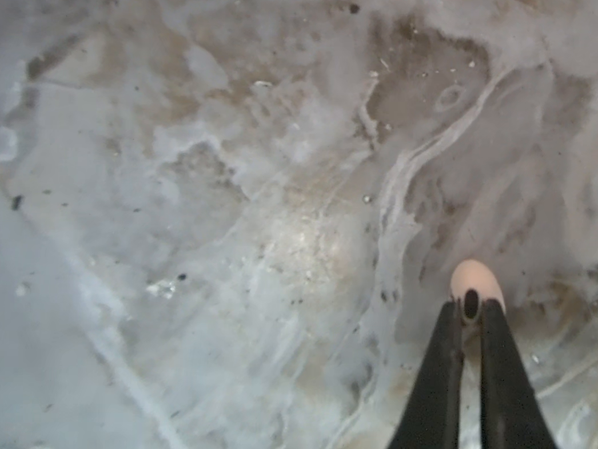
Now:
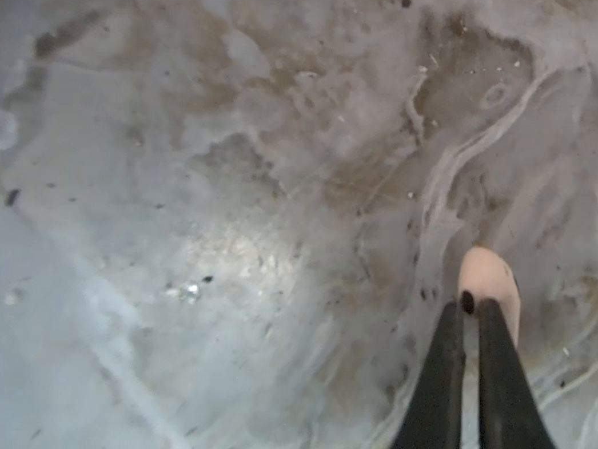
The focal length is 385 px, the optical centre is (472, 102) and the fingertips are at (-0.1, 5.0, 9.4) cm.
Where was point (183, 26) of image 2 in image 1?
[149, 44]
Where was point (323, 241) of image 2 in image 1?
[284, 243]
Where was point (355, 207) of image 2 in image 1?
[314, 211]
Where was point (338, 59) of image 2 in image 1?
[290, 68]
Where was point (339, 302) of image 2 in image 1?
[302, 301]
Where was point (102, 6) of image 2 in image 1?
[79, 30]
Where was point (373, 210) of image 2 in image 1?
[331, 214]
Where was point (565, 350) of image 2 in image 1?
[534, 357]
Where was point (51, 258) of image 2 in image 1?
[50, 256]
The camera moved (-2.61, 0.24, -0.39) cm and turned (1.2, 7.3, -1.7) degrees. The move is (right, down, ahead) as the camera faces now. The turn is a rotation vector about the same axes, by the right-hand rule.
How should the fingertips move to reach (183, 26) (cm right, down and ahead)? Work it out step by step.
Match in image 1: (149, 44)
Lens distortion: small
Corrected for the turn = (149, 44) rotated by (-1.2, -7.3, 1.7) degrees = (58, 34)
Parallax in x = 58 - 183 = -125 px
Pixels from centre = 58 - 472 = -414 px
Depth = (focal length · move right - pixels from centre · move ahead) / parallax = (385 · (-2.61) - (-414) · (-0.39)) / (-125) = (-1004.85 - 161.46) / (-125) = -1166.31 / (-125) = 9.3 cm
Right of the camera = (x - centre x) · depth / focal length = (183 - 472) · 9.3 / 385 = -7.0 cm
Down from the camera = (y - centre y) · depth / focal length = (26 - 102) · 9.3 / 385 = -1.8 cm
Offset = (right, down, depth) - fingertips = (-7.0, -1.8, 9.3) - (-0.1, 5.0, 9.4) = (-6.9, -6.8, -0.1) cm
Between the fingers? no
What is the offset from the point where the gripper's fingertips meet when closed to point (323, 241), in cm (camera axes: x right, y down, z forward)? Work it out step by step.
Match in image 1: (284, 243)
Lens distortion: small
Corrected for the turn = (284, 243) rotated by (-1.2, -7.3, 1.7) degrees = (212, 257)
Parallax in x = 212 - 323 = -111 px
Pixels from centre = 212 - 472 = -260 px
Depth = (focal length · move right - pixels from centre · move ahead) / parallax = (385 · (-2.61) - (-260) · (-0.39)) / (-111) = (-1004.85 - 101.4) / (-111) = -1106.25 / (-111) = 10.0 cm
Right of the camera ≈ -3.8 cm
Down from the camera ≈ 3.3 cm
Offset = (right, down, depth) - fingertips = (-3.8, 3.3, 10.0) - (-0.1, 5.0, 9.4) = (-3.7, -1.7, 0.6) cm
Between the fingers? maybe
